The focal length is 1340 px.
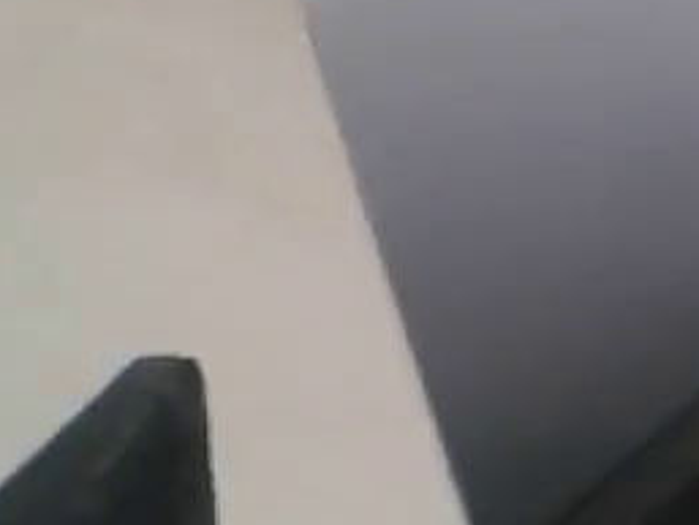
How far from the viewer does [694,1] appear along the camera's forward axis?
0.68m

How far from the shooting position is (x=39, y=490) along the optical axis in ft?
0.31

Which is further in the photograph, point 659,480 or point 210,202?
point 659,480

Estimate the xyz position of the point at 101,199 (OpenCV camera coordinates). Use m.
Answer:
(-0.084, -0.022, 0.472)

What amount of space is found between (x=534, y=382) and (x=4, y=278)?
589 mm

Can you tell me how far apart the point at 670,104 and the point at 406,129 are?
155 mm

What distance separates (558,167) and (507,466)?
1.189 ft

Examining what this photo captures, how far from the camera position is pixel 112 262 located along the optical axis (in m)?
0.46

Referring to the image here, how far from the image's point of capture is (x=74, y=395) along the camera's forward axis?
1.375 ft

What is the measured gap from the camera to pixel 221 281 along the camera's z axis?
47.4cm

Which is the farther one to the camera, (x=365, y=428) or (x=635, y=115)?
(x=635, y=115)

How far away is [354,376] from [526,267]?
38.6 cm

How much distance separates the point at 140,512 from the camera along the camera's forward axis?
0.10 metres

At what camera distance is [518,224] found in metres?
0.81

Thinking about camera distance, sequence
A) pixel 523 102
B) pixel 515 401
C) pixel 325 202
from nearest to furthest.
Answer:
pixel 325 202 → pixel 523 102 → pixel 515 401

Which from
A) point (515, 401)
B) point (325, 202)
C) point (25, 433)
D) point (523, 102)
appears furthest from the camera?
point (515, 401)

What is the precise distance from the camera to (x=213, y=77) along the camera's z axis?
537 millimetres

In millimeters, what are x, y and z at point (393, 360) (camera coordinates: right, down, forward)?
(16, 35, 490)

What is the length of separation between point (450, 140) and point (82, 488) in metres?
0.64

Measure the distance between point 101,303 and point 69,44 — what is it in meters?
0.12

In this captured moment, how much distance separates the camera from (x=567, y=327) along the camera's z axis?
913mm

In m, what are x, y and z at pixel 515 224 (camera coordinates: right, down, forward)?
(0.099, -0.022, 0.804)

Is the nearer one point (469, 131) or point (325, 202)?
point (325, 202)
